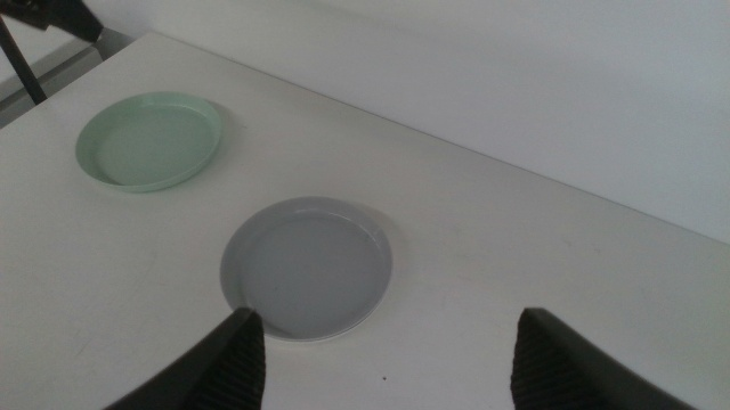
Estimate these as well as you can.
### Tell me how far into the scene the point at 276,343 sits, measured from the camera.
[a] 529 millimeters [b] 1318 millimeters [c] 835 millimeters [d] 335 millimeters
a

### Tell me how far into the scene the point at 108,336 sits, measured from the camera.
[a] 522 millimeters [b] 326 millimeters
a

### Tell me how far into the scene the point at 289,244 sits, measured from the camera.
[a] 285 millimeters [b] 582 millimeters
b

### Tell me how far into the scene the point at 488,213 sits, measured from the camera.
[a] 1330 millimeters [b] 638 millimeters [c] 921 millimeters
b

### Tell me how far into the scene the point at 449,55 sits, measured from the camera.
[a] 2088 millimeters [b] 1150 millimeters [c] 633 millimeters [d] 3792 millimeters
c

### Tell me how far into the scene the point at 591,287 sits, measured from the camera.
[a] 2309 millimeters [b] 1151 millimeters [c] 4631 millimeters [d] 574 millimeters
d

